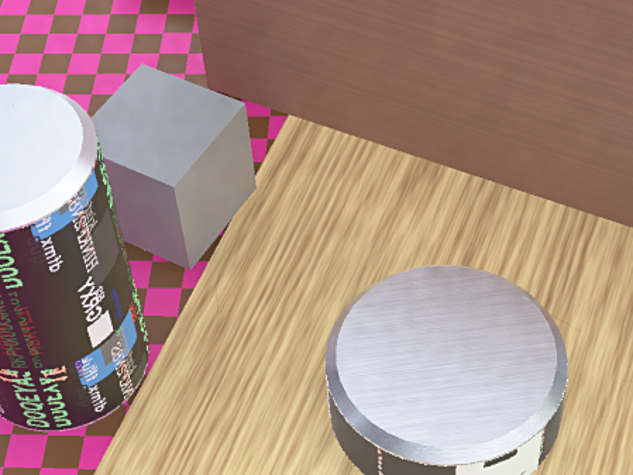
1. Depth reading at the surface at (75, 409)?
About 50.2 cm.
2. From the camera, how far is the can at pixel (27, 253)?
Somewhere near 43.4 cm.
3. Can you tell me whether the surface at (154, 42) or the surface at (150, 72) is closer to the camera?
The surface at (150, 72).
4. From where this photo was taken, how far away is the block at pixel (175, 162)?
It's about 52.9 cm away.
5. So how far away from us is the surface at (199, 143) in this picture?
Looks like 53.5 cm.
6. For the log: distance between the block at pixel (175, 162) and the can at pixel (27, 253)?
Approximately 10.7 cm.
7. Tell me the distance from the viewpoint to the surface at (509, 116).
54.8 cm.
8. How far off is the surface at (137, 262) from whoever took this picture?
56.6 cm or so.
